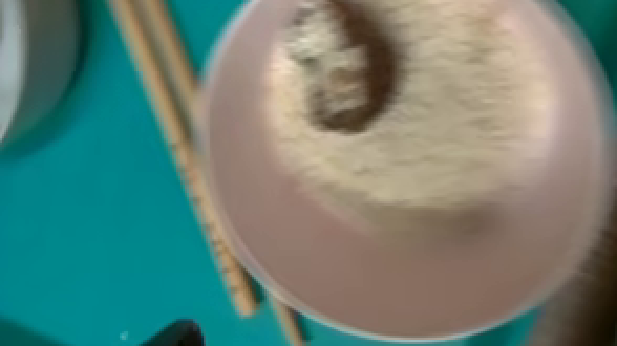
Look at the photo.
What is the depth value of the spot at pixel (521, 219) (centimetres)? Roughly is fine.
22 cm
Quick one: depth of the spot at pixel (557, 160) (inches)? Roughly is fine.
8 in
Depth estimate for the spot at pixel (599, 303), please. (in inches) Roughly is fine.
9 in
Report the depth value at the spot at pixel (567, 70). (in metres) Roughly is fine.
0.20 m
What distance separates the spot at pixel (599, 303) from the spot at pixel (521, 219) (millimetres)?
48 mm
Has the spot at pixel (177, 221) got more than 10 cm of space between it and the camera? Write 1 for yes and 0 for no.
1
